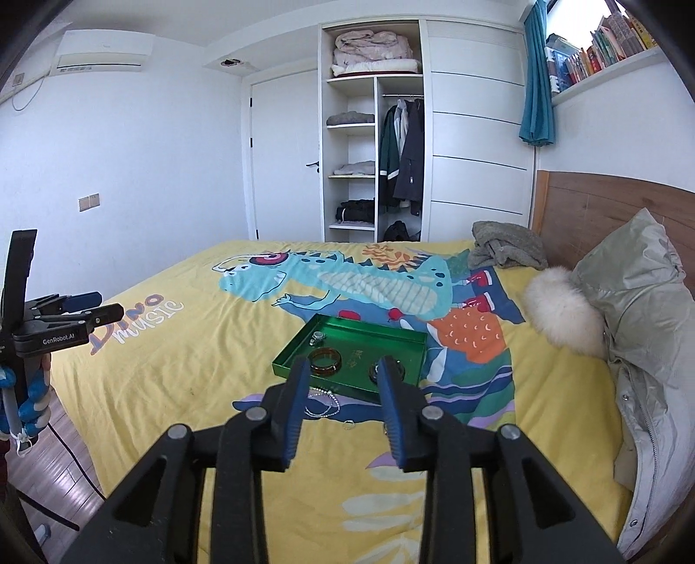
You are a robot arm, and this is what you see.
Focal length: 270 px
- farther from camera (point [203, 98] vs point [161, 275]): point [203, 98]
- point [469, 287] z distance from camera: 83.1cm
- estimated depth of point [351, 132]: 183.0cm
